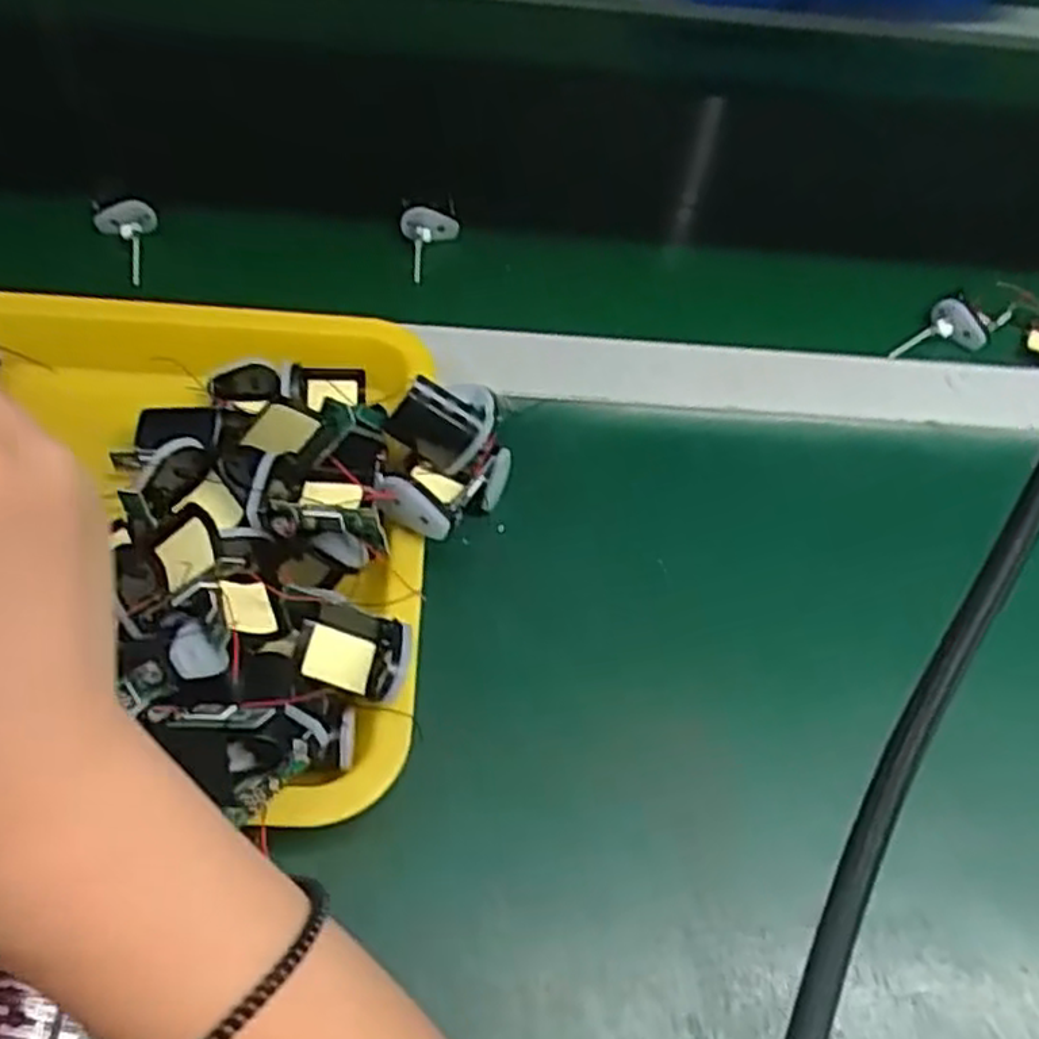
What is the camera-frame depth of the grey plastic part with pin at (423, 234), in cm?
56.6
